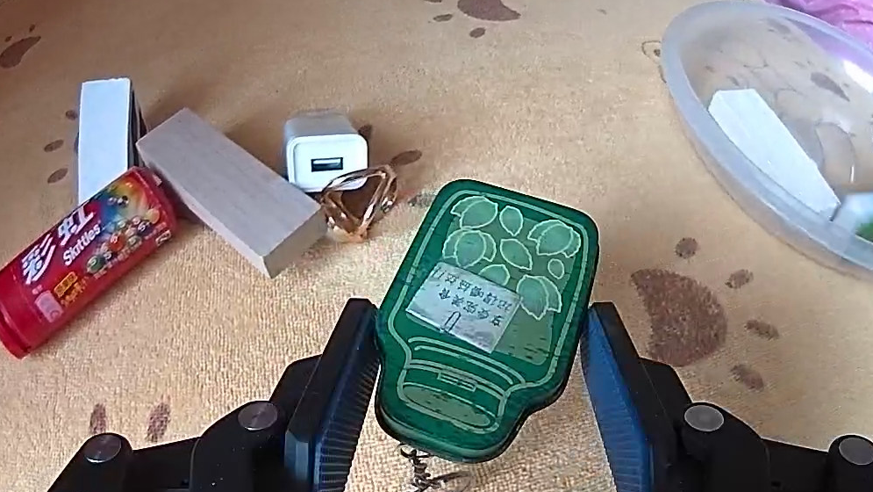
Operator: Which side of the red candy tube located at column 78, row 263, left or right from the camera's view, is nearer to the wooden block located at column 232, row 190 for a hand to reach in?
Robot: right
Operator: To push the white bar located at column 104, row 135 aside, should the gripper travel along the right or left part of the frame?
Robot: left
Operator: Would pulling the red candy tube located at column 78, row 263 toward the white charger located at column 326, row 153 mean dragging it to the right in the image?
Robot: yes
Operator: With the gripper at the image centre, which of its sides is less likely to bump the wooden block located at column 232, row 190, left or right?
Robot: right
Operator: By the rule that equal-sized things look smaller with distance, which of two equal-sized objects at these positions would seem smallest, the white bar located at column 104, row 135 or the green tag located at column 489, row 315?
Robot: the white bar
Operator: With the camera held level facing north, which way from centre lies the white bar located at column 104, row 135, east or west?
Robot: west
